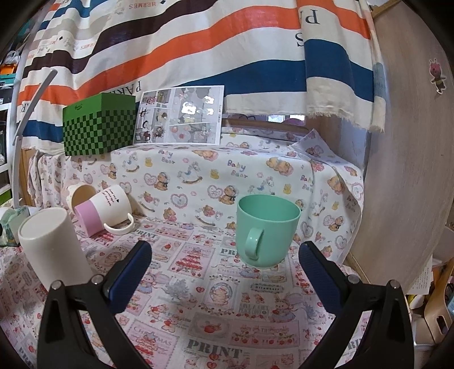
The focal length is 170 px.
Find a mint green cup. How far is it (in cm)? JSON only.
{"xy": [267, 231], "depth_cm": 20.1}
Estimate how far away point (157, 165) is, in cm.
31.1
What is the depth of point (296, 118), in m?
0.417
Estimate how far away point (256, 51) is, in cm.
24.5
